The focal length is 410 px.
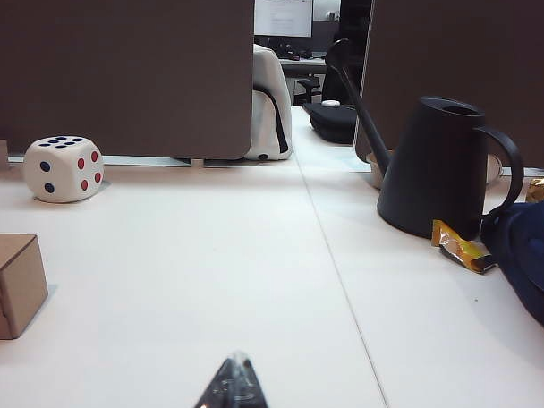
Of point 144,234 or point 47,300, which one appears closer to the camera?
point 47,300

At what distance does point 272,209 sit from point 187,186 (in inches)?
6.42

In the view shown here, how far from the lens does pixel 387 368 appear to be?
1.090ft

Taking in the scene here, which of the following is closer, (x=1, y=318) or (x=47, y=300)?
(x=1, y=318)

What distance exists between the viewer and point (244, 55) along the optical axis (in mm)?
685

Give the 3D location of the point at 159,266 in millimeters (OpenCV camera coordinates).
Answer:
(-126, 70, 458)

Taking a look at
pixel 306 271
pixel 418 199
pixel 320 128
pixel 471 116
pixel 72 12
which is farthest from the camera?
pixel 320 128

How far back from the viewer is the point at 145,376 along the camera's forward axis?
1.032ft

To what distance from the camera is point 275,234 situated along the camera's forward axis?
1.768 ft

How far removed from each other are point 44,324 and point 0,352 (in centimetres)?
4.0

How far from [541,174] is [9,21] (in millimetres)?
975

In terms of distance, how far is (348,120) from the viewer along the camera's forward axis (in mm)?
964

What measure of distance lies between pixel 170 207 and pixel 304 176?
267 millimetres

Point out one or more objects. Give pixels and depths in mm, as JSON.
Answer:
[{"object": "die", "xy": [63, 167], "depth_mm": 573}, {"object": "black watering can", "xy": [431, 167], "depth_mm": 525}]

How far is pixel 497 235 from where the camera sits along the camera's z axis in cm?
49.9

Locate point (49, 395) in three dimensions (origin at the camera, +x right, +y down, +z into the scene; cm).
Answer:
(-16.0, 13.7, 29.5)

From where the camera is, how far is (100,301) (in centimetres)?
39.5

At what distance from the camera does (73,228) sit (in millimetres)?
530
